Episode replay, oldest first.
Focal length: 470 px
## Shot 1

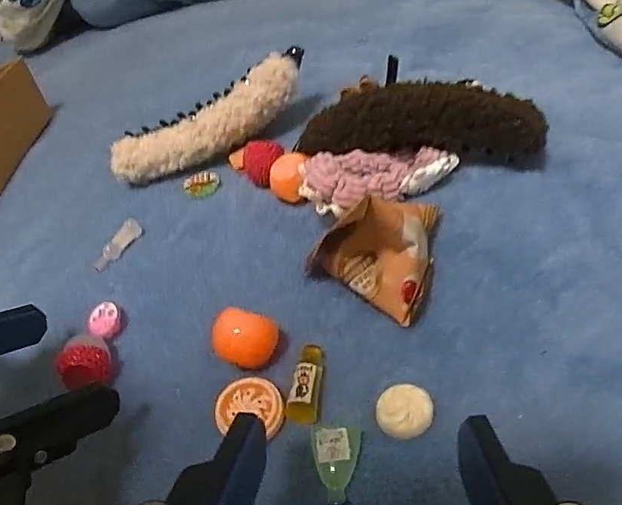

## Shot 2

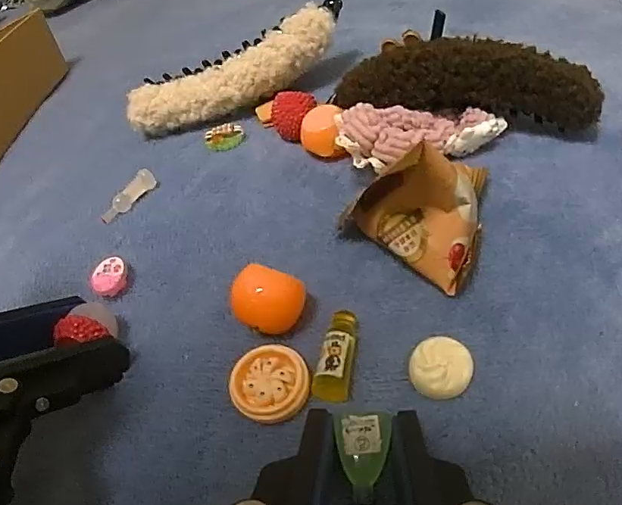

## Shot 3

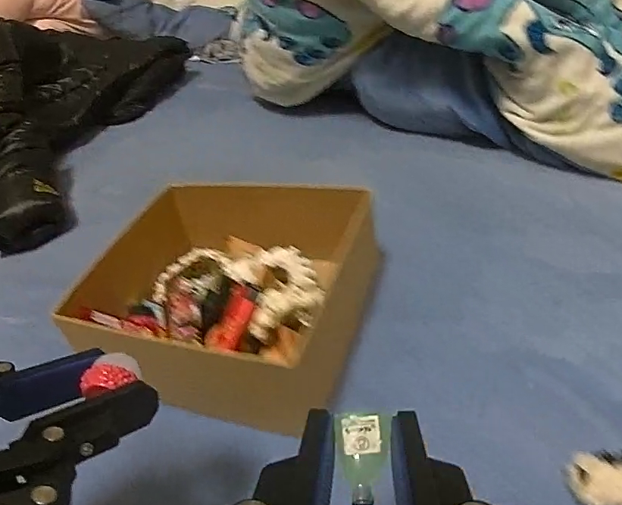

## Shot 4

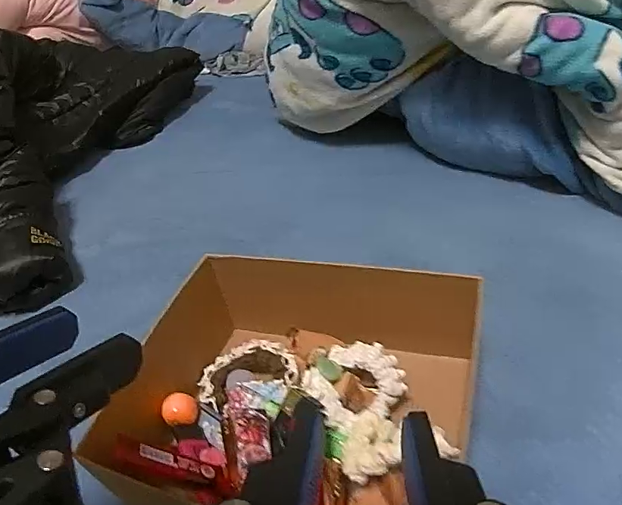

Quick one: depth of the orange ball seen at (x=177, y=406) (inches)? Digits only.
11.3
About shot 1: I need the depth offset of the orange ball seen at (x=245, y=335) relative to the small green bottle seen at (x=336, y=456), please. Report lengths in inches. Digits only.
1.1
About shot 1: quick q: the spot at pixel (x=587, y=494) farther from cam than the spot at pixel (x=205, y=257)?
no
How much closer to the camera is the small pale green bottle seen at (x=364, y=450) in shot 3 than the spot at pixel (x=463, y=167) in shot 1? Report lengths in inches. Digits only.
4.2
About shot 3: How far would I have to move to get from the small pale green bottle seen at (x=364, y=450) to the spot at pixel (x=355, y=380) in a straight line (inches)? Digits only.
8.0
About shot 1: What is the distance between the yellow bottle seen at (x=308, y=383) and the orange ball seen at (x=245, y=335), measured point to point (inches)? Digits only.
1.1
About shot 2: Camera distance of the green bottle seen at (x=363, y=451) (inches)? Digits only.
4.5
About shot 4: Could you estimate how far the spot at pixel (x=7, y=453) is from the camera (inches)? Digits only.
3.7
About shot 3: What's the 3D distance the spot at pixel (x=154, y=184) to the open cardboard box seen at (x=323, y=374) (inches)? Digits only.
17.2
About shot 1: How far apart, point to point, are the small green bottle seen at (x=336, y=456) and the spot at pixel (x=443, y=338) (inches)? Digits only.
2.3
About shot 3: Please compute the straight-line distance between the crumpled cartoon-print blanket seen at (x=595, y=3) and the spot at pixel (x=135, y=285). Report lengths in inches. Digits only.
24.1
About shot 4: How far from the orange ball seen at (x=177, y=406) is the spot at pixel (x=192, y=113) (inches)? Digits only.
27.2
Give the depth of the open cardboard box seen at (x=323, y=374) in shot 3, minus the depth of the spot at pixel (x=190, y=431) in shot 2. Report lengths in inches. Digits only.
5.7
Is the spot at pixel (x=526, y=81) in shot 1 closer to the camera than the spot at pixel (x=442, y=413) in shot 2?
no
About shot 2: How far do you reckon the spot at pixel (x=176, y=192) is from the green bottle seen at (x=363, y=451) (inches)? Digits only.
6.0
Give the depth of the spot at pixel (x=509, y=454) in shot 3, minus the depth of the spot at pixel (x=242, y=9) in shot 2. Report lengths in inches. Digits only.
-5.7
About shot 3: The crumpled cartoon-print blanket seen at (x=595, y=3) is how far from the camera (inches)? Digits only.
17.4
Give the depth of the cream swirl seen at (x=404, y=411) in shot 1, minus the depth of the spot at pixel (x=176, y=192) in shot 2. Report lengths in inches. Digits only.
-2.9
